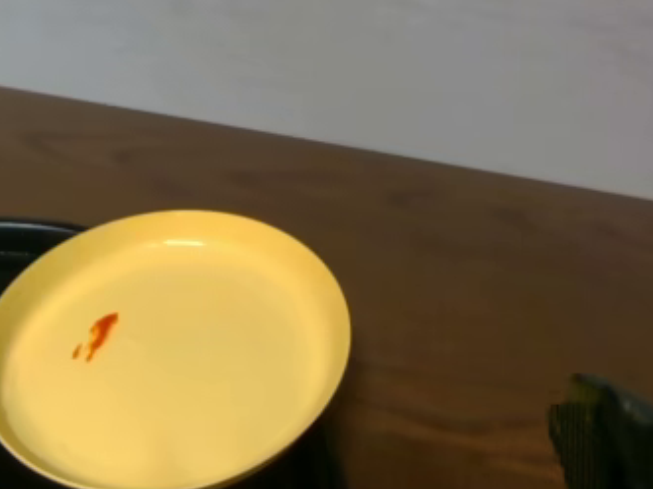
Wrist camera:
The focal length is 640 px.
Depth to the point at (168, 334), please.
13.0 inches
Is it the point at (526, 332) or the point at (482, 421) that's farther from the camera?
The point at (526, 332)
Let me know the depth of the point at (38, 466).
9.9 inches
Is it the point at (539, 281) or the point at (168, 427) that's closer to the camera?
The point at (168, 427)
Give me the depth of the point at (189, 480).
10.6 inches
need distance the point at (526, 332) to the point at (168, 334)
8.9 inches
